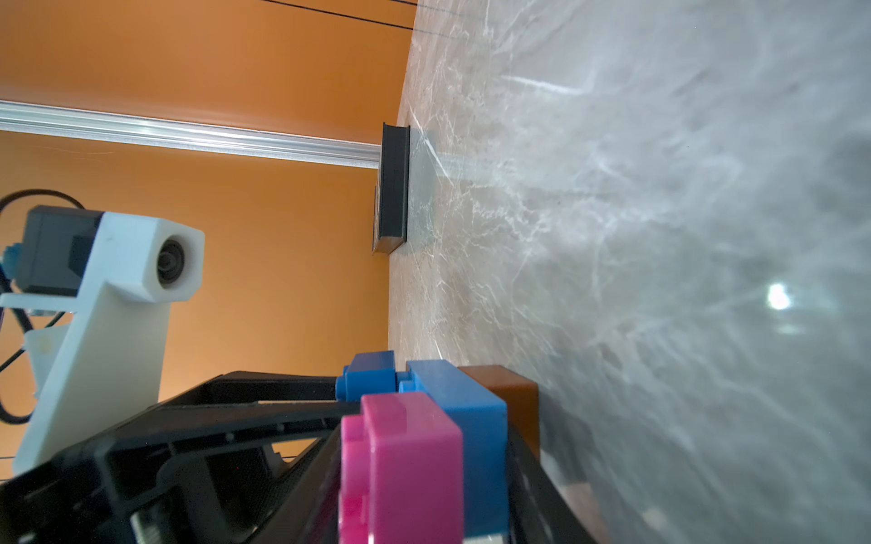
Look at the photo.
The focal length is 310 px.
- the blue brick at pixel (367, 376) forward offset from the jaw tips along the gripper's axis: 0.03 m.
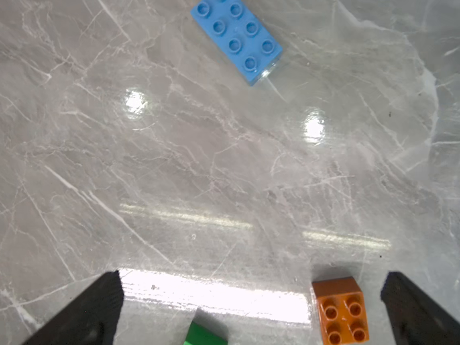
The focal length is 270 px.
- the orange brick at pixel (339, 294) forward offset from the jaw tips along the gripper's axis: 0.06 m.
